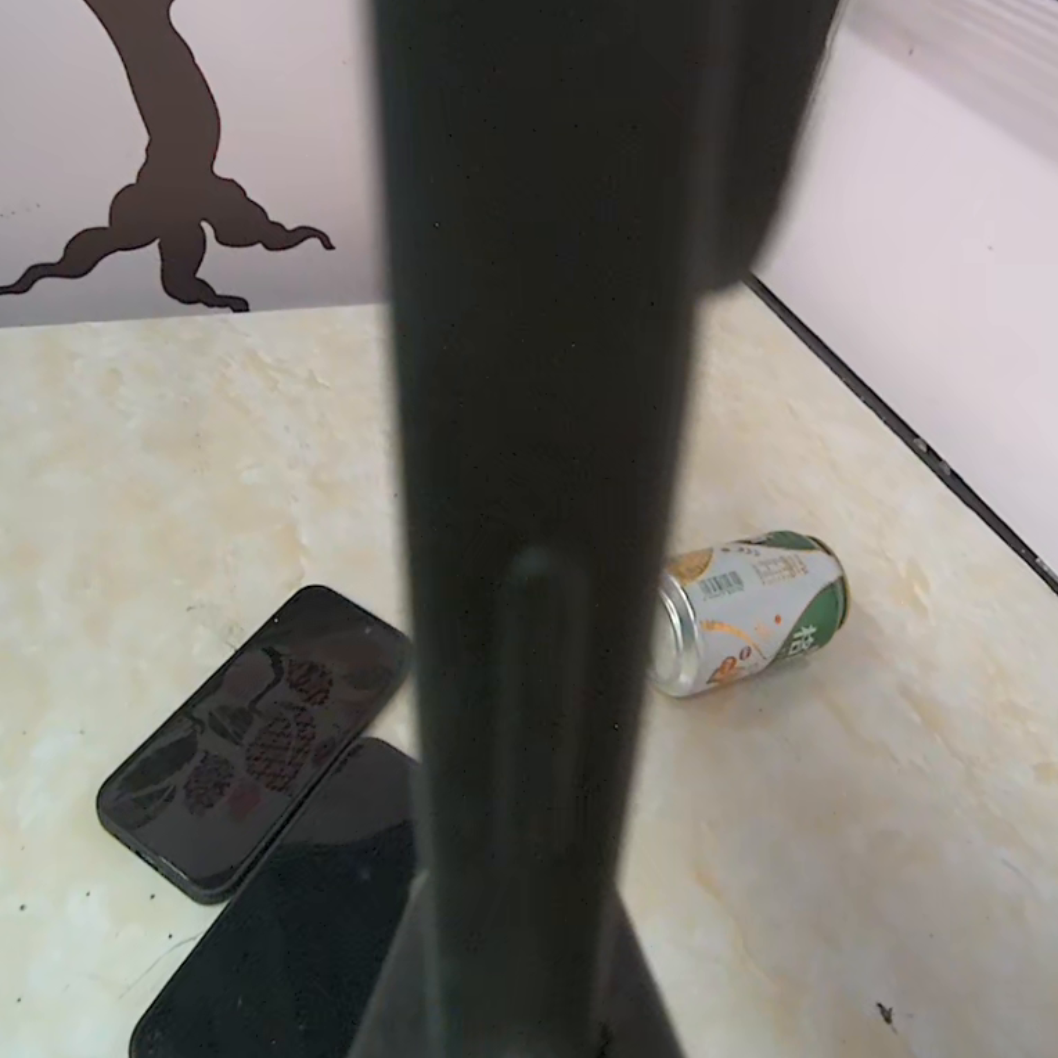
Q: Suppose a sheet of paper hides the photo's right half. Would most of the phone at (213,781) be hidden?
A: no
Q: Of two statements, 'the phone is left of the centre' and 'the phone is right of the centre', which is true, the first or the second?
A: the first
